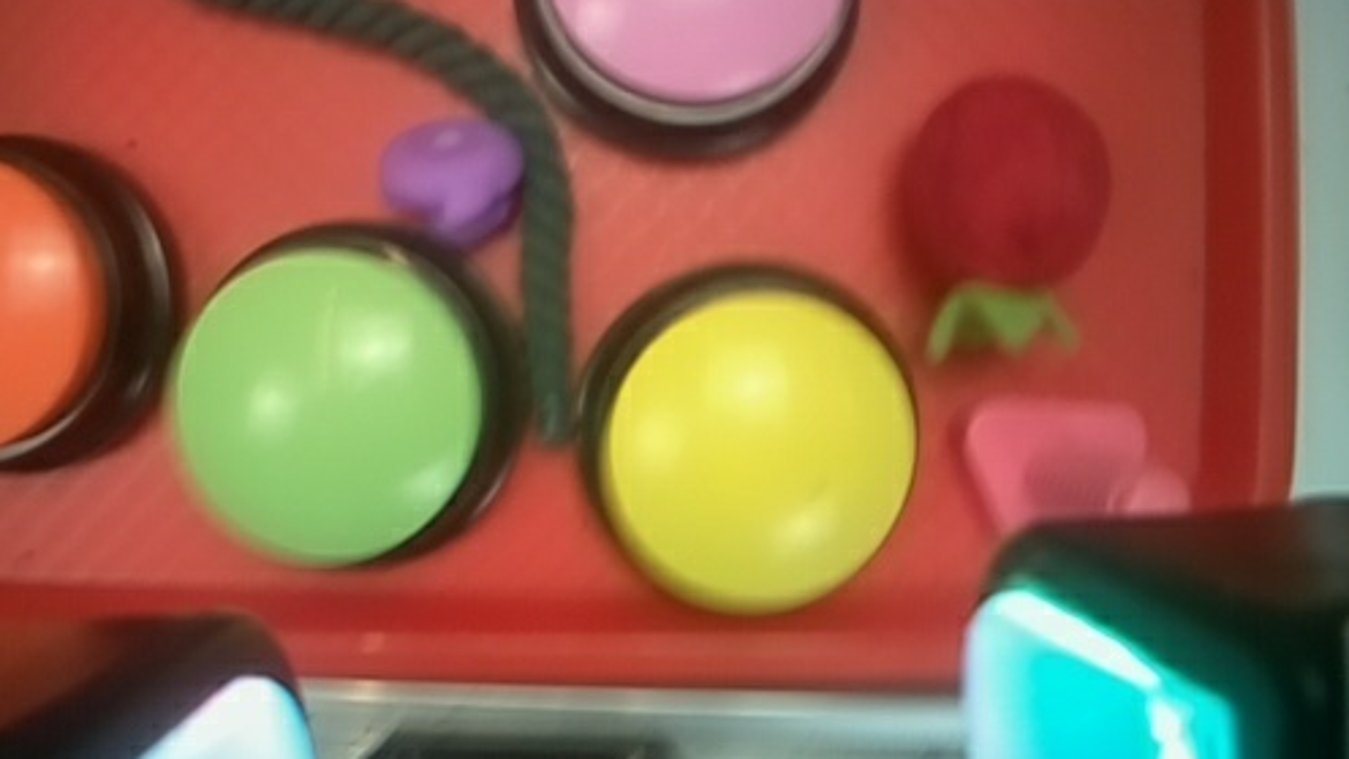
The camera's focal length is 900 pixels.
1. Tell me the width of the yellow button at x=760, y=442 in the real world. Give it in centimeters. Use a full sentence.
The span of the yellow button at x=760, y=442 from edge to edge is 7.4 cm.
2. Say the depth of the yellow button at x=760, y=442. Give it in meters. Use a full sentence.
From the lens, the yellow button at x=760, y=442 is about 0.197 m away.
